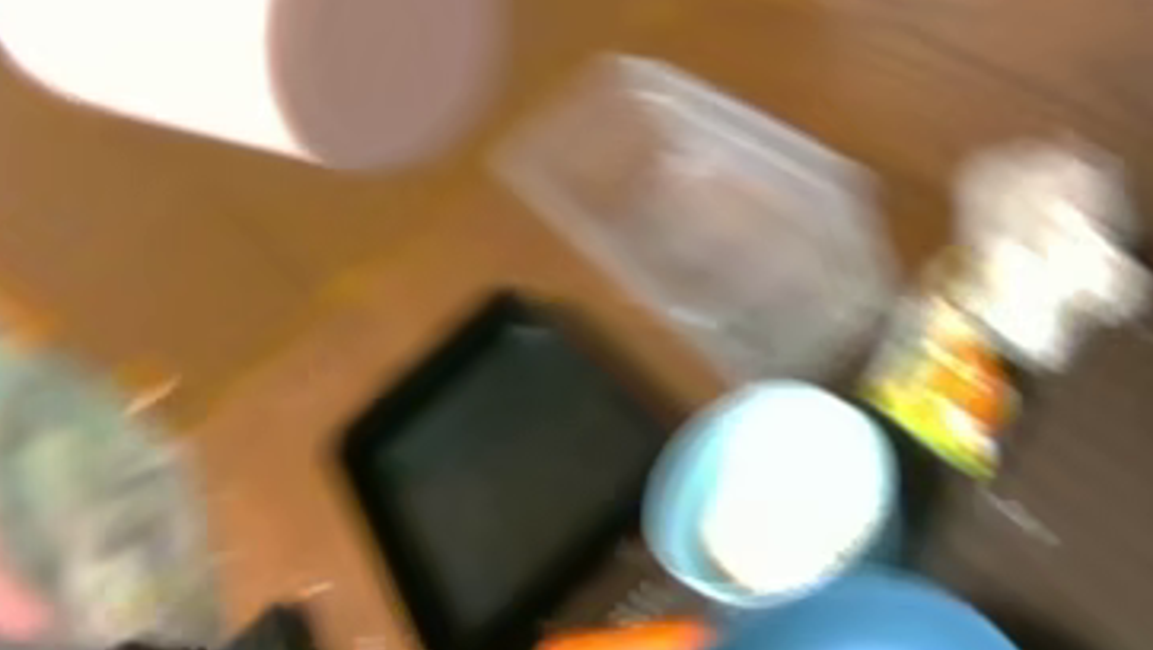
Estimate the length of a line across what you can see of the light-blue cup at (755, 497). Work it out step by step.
Real span ≈ 13.1 cm
Endpoints: (647, 541), (890, 444)
Span in pixels = √((890 − 647)² + (541 − 444)²) = 262 px
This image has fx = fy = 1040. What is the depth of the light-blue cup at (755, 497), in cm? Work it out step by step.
Distance = focal length × real span / span in pixels = 1040 × 13.1 / 262 = 52.0 cm
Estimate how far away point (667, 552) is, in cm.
52.1
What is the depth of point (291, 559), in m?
0.764
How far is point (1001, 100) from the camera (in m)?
0.694
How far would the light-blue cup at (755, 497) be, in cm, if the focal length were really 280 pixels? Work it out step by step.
Distance = focal length × real span / span in pixels = 280 × 13.1 / 262 = 14.0 cm
